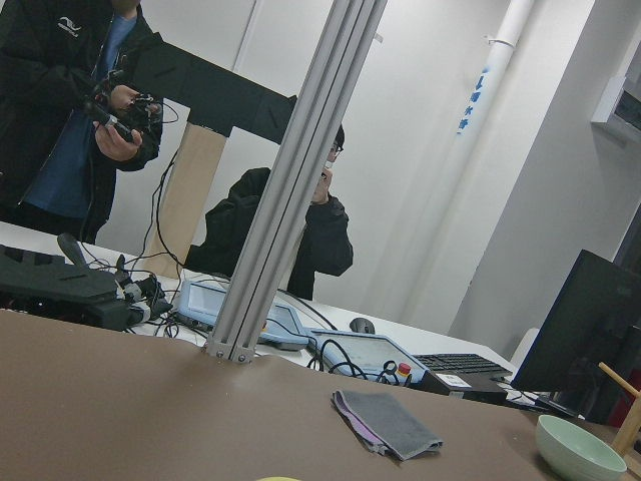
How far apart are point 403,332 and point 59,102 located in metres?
1.142

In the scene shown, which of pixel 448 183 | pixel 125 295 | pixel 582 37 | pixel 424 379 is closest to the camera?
pixel 125 295

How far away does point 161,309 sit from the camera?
905 millimetres

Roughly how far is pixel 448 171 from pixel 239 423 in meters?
1.905

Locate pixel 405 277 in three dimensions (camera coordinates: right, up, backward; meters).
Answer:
(0.417, -0.168, -2.310)

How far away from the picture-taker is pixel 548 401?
1150mm

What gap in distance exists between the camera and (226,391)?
57.7 cm

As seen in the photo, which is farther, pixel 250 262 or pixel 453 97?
pixel 453 97

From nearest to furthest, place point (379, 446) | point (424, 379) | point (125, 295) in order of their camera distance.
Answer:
1. point (379, 446)
2. point (125, 295)
3. point (424, 379)

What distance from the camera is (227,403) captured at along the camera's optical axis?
0.550 m

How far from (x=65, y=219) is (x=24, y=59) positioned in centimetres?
44.0

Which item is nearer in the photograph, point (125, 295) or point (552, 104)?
point (125, 295)

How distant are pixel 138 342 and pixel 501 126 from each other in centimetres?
189.3

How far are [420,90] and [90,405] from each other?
2.026 meters

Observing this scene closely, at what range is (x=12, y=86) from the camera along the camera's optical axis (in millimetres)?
1157

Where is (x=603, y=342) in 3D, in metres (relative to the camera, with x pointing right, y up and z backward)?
(0.615, -0.215, -1.011)

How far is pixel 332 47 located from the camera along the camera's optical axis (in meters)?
0.634

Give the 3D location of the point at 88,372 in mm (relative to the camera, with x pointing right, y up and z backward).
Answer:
(-253, -140, -506)

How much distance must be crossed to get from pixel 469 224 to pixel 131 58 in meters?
1.537

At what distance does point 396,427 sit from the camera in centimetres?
63.4

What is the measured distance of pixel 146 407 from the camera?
19.16 inches

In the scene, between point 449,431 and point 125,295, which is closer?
point 449,431

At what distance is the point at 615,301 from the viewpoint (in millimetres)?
989
